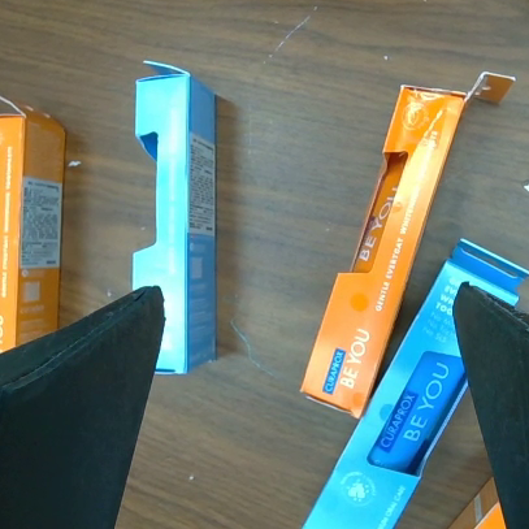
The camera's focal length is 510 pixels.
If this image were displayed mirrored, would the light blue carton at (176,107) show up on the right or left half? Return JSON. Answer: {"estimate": "right"}
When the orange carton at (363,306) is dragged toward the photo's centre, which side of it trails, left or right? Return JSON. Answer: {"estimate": "right"}
